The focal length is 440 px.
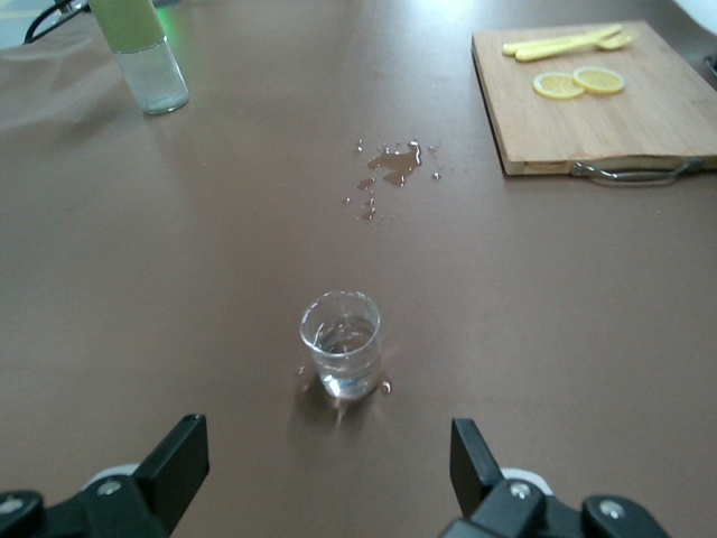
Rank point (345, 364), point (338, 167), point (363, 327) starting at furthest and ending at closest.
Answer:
point (338, 167) → point (363, 327) → point (345, 364)

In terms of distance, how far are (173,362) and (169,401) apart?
3.2 centimetres

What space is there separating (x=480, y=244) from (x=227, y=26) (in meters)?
0.71

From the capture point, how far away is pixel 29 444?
0.959 ft

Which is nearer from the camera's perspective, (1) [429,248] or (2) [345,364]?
(2) [345,364]

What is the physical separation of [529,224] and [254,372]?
26.4cm

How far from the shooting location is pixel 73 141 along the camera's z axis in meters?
0.57

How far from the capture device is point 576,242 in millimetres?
367

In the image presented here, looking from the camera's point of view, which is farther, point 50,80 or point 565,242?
point 50,80

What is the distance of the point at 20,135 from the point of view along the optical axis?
23.39 inches

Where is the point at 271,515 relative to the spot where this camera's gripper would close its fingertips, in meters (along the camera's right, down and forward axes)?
(-0.041, 0.081, 0.086)

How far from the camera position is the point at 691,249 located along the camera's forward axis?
351 millimetres

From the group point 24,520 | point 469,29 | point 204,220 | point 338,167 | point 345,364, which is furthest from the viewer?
point 469,29

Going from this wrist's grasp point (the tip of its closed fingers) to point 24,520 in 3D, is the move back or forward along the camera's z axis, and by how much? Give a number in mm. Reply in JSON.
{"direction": "back", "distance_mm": 70}

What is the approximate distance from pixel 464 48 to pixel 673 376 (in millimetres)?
546

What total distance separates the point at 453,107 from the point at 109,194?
416 mm

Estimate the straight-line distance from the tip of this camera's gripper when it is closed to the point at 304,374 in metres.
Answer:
0.15

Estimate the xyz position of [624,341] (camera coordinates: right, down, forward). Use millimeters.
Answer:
(184, 49, 301)

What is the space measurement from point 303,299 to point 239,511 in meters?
0.16

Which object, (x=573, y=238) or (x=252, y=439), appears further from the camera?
(x=573, y=238)

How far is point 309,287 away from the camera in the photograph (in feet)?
1.19

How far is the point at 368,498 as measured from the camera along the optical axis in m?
0.25

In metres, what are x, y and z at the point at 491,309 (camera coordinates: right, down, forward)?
(0.099, 0.029, 0.330)

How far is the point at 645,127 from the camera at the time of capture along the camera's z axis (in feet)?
1.44

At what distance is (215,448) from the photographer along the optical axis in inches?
10.96

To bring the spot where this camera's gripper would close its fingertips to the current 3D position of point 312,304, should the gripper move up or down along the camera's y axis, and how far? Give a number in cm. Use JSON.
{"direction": "up", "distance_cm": 3.3}

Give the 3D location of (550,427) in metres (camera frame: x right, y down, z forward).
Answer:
(0.117, 0.097, 0.267)
